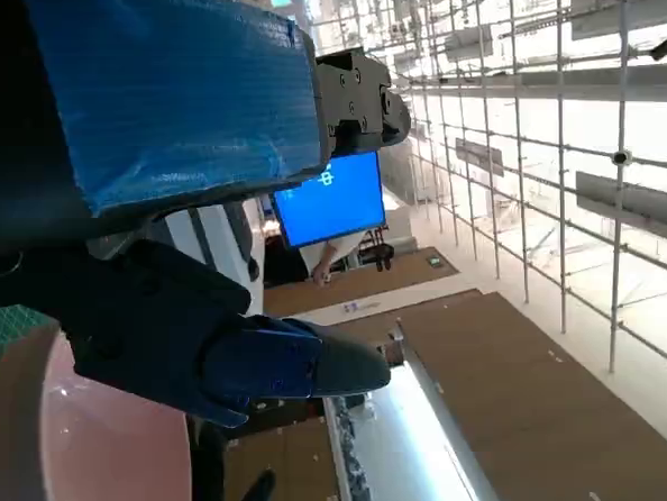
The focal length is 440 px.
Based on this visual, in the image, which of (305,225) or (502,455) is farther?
(502,455)

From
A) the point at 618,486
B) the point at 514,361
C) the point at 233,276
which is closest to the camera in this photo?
the point at 233,276

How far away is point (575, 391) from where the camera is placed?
2.628 meters

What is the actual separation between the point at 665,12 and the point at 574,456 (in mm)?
2367

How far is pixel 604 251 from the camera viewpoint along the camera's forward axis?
3209 millimetres

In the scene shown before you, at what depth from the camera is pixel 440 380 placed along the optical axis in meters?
2.895

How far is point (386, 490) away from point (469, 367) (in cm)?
95.3

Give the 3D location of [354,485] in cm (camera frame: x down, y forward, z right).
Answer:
(140.8, 260.1, 12.4)

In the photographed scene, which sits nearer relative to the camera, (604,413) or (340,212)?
(340,212)

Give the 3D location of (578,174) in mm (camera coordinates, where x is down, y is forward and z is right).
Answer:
(-564, 3277, 1826)

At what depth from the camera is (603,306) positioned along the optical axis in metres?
3.256

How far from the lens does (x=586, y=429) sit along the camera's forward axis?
236.2cm

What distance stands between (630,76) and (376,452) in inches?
111.27

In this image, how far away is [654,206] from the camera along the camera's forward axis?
8.921ft

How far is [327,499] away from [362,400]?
1.012 m

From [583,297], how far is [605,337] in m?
0.396

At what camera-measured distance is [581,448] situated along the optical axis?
88.87 inches

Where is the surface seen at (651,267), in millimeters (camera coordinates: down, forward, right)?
(113, 2839, 2061)

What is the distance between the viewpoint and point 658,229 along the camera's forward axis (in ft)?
8.918

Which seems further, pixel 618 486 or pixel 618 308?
pixel 618 308

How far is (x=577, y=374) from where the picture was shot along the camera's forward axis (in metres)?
2.754

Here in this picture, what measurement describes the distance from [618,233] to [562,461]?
5.400 feet

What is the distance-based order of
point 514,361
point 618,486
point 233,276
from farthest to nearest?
point 514,361
point 618,486
point 233,276
